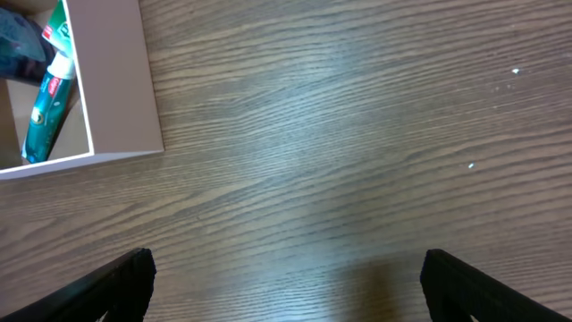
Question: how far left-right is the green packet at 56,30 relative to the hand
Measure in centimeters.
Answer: left: 23.6

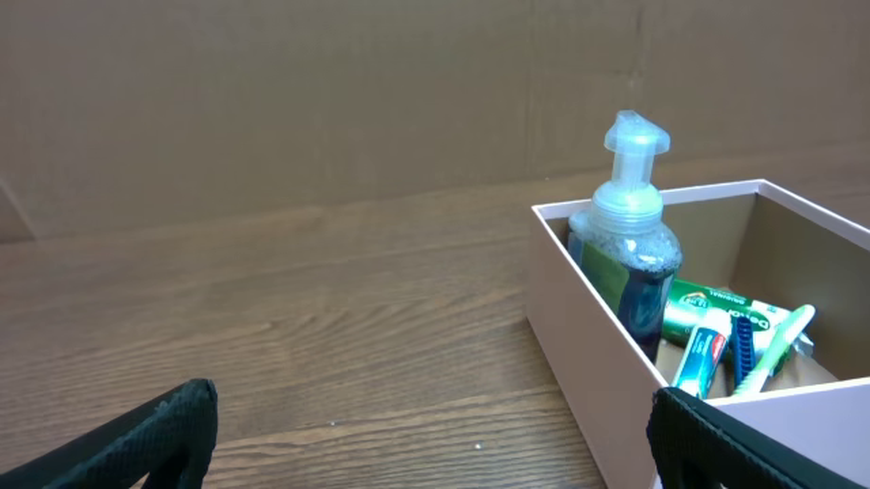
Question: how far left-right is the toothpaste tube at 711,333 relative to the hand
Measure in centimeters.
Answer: right: 18.0

